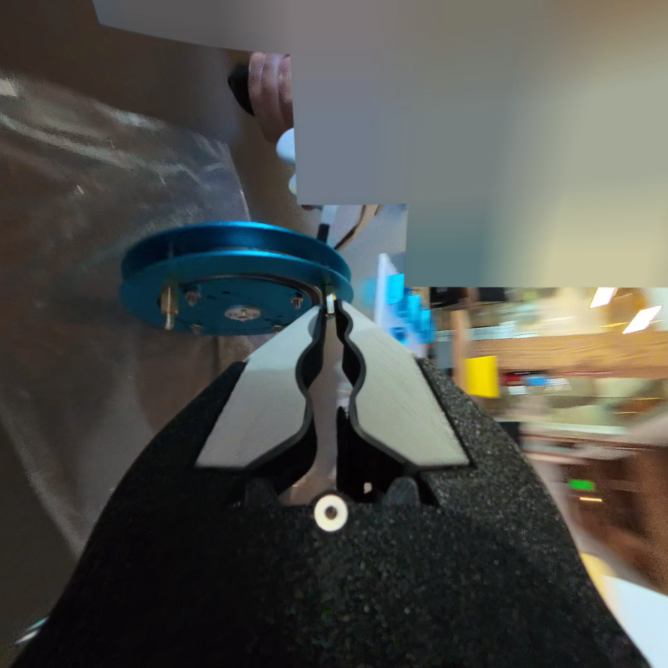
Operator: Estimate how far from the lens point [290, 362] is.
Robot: 9.4 centimeters
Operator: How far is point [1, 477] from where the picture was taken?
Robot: 11.9 centimeters
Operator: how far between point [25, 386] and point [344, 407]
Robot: 28.7 centimeters
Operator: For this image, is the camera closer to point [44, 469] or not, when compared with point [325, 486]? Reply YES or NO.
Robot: YES
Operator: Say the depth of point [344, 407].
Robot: 36.0 centimeters
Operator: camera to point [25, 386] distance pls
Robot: 12.7 centimeters
